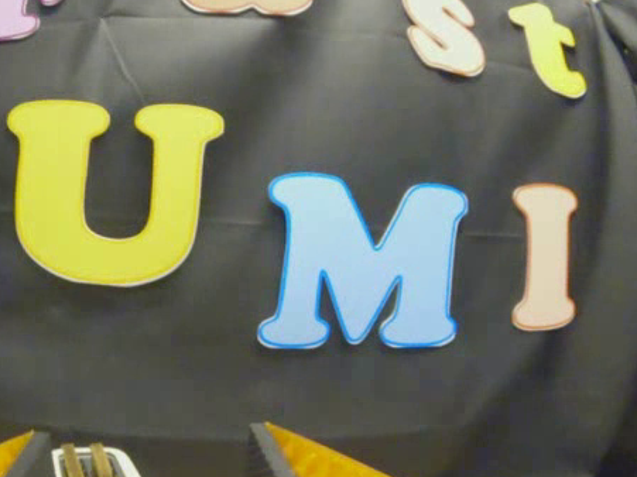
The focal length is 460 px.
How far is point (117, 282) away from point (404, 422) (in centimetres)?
55.8

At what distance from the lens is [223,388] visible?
660 millimetres

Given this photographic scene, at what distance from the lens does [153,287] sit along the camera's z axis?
63.1cm

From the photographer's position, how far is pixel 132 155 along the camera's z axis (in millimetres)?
624

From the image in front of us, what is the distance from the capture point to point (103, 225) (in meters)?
0.613

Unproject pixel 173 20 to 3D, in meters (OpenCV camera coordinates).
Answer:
(-0.209, -0.416, 0.643)

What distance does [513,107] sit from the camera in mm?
776

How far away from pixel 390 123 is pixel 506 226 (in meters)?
0.287

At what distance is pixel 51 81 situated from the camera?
23.11 inches

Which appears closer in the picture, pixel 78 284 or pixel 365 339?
pixel 78 284

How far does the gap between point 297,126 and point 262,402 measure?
0.497 metres

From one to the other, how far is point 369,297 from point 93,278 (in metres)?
0.431

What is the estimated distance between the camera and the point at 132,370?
2.040 feet

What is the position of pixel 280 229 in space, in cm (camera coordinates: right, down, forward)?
(-5.8, -1.6, 68.2)

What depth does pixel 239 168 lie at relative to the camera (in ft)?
2.192

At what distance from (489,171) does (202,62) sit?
52.9 centimetres

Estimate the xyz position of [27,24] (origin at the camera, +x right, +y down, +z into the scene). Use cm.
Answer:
(-46.3, -44.1, 58.0)

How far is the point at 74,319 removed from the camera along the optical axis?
0.598 metres

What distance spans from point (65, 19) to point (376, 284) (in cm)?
72.4

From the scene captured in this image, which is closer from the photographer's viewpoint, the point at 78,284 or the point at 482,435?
the point at 78,284
